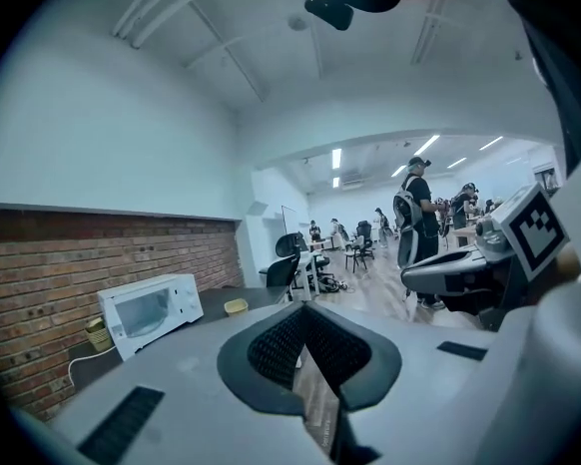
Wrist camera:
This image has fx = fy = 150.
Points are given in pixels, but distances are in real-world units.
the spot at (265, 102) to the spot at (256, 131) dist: 0.5 metres
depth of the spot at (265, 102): 1.8 metres
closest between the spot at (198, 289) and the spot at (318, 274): The spot at (198, 289)
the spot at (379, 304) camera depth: 1.7 metres
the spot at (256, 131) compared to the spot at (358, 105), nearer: The spot at (358, 105)
